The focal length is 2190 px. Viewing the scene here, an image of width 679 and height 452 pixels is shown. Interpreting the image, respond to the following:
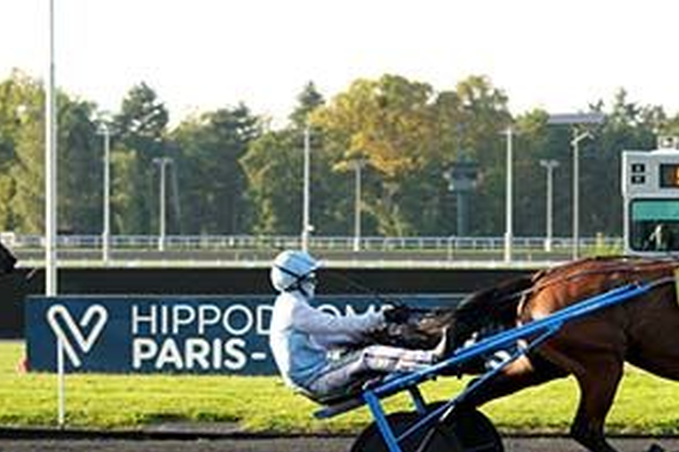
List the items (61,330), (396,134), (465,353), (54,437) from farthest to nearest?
1. (396,134)
2. (61,330)
3. (54,437)
4. (465,353)

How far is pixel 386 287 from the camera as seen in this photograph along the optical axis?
32451 mm

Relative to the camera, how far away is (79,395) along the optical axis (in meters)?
19.3

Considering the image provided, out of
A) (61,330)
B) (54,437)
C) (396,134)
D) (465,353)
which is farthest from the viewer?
(396,134)

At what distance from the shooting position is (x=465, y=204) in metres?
74.5

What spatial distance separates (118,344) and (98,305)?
43cm

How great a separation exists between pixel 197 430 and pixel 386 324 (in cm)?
649

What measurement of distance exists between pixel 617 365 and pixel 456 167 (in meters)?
60.8

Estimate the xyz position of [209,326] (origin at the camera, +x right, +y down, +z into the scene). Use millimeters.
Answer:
(-1233, 950, 20664)

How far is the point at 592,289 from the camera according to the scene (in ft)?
36.8

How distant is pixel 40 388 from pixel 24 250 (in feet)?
136

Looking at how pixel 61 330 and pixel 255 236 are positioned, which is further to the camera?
pixel 255 236

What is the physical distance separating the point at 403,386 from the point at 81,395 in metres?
8.88

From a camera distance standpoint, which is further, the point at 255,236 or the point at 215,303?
the point at 255,236

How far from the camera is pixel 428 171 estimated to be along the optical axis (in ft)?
260

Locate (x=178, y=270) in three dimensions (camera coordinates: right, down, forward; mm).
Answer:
(-2383, 669, 32484)

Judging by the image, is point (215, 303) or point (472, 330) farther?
point (215, 303)

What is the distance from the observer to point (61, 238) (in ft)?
230

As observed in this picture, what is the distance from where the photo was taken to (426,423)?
10708 millimetres

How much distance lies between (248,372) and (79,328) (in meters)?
1.75

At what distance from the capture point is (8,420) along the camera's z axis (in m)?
17.9

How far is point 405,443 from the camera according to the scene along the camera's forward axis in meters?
10.7

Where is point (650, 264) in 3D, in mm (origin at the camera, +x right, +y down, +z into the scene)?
(1614, 198, 11353)
